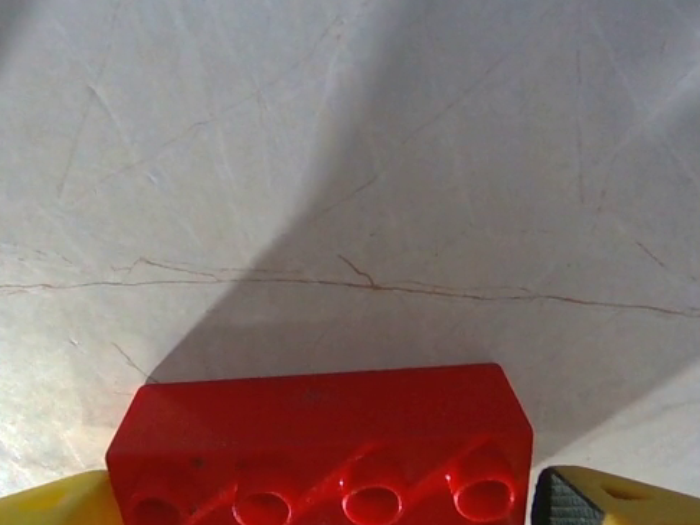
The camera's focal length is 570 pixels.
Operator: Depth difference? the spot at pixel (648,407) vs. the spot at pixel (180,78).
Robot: 25 millimetres
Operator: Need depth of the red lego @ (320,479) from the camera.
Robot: 83 millimetres
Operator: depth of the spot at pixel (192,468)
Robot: 82 millimetres
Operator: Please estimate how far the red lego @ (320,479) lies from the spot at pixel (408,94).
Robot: 58 millimetres
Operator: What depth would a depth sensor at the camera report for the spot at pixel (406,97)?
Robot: 82 millimetres
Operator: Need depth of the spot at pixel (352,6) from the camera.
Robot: 77 millimetres
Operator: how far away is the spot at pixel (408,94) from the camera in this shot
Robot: 82 millimetres
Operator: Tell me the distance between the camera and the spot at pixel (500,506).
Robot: 83 millimetres
